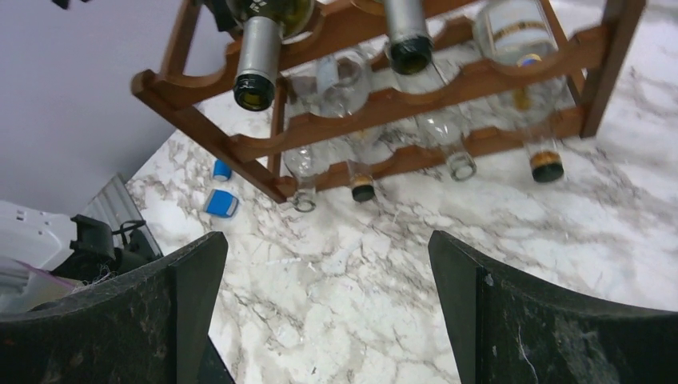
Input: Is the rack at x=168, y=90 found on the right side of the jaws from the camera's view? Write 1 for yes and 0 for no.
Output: 0
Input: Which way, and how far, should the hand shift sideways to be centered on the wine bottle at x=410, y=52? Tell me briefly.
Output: Around 5.0 cm right.
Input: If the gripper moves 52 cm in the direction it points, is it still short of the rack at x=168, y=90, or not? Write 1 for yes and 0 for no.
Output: 0
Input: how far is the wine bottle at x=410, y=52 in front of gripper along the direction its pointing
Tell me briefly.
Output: About 13.1 cm along the axis.
